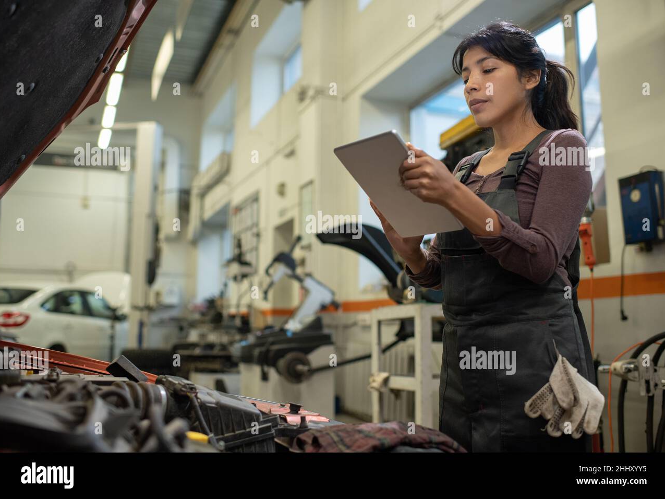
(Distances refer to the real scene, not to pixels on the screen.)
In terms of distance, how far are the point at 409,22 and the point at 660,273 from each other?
132 inches

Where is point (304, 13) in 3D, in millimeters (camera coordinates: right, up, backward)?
(-356, 2975, -7099)

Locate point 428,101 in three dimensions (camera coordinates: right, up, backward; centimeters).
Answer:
(102, 157, -596)

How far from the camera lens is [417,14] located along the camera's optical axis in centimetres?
504

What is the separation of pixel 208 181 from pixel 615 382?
33.3 feet

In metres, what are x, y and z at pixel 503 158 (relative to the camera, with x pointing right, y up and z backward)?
(0.37, 0.20, -1.23)

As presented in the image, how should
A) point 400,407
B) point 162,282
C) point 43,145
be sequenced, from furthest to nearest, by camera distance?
point 162,282 > point 400,407 > point 43,145

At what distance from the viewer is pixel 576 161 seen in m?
1.05

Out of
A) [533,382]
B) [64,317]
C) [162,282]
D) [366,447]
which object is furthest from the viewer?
[162,282]

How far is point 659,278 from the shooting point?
2801 mm

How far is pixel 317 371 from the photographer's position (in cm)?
440

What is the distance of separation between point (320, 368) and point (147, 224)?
3364 mm

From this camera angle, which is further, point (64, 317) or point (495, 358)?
point (64, 317)

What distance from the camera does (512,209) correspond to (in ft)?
3.59

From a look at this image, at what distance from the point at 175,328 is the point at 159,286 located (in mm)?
1457

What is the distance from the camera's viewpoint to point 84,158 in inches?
453

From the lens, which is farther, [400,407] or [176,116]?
[176,116]

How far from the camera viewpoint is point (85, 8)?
0.88 meters

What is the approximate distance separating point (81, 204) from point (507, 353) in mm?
13760

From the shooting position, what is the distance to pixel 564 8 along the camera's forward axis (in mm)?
3944

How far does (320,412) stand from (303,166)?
132 inches

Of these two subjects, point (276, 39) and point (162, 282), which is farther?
point (162, 282)

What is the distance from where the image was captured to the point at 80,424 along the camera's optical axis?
0.56 m
